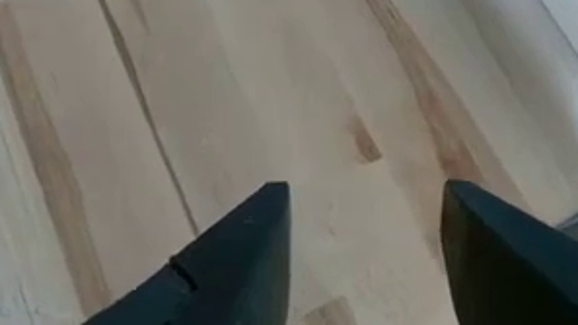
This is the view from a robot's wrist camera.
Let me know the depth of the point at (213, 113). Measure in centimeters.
25.6
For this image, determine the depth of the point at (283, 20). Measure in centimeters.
28.3
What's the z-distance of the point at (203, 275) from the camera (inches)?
2.9
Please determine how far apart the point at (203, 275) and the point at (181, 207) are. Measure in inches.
6.6
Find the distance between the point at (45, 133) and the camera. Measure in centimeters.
23.4
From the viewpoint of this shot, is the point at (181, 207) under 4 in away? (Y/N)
N
